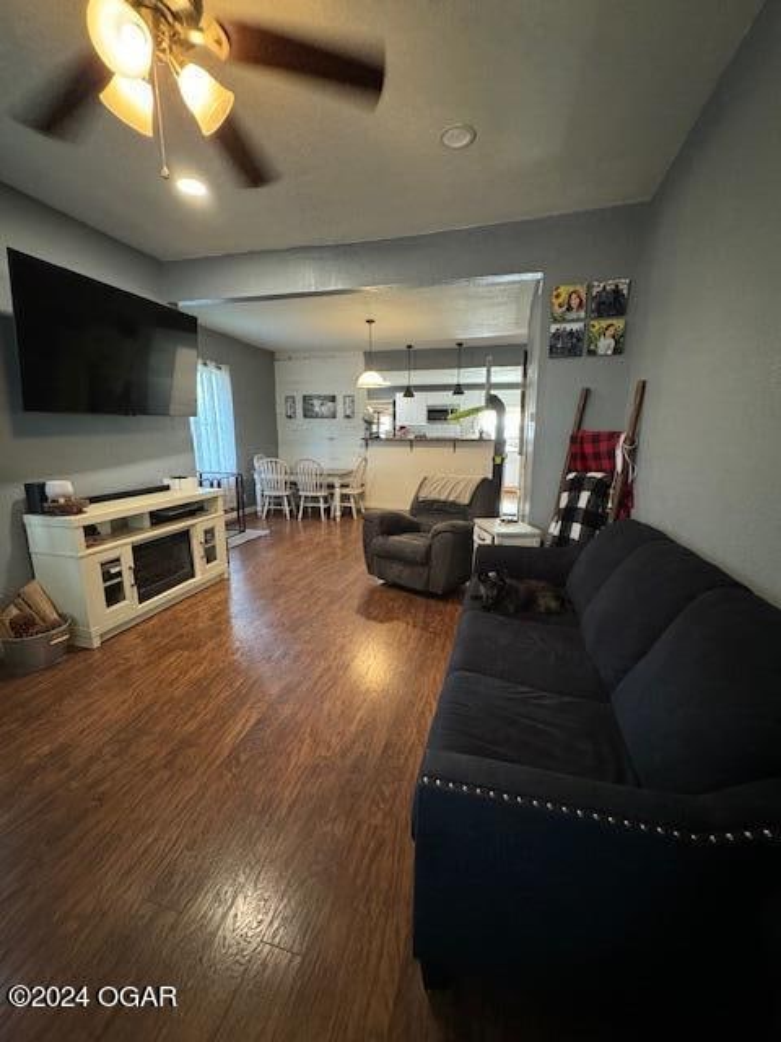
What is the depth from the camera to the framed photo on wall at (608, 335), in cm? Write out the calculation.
Edge pixels: (586, 337), (625, 337)
Actual span across the view ~ 23.9 cm
Span in pixels = 625 - 586 = 39 px
Focal length ~ 410 px
Distance = focal length * actual span / span in pixels = 410 * 23.9 / 39 = 251.3 cm
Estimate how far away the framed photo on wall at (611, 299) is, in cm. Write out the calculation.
Edge pixels: (588, 299), (629, 299)
Actual span across the view ~ 24.8 cm
Span in pixels = 629 - 588 = 41 px
Distance = focal length * actual span / span in pixels = 410 * 24.8 / 41 = 248.0 cm
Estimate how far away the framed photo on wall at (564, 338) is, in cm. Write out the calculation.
Edge pixels: (548, 341), (584, 341)
Actual span across the view ~ 23.1 cm
Span in pixels = 584 - 548 = 36 px
Distance = focal length * actual span / span in pixels = 410 * 23.1 / 36 = 263.1 cm
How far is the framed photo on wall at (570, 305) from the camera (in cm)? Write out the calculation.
Edge pixels: (568, 283), (568, 322)
Actual span across the view ~ 24.0 cm
Span in pixels = 322 - 283 = 39 px
Distance = focal length * actual span / span in pixels = 410 * 24.0 / 39 = 252.3 cm
